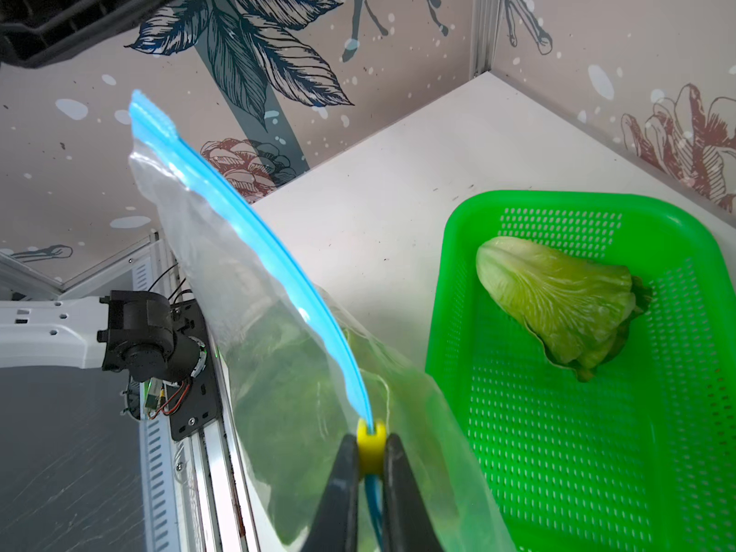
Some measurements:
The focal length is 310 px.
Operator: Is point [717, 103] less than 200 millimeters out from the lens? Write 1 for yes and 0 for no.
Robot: 0
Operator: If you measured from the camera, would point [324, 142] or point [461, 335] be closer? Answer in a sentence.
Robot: Comparing how far point [324, 142] and point [461, 335] are from the camera, the nearer is point [461, 335].
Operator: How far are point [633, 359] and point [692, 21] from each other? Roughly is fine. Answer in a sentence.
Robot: Point [633, 359] and point [692, 21] are 416 millimeters apart.
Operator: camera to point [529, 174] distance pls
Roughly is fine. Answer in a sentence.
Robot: Point [529, 174] is at a depth of 522 millimeters.
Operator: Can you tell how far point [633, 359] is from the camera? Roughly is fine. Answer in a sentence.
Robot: Point [633, 359] has a depth from the camera of 361 millimeters.
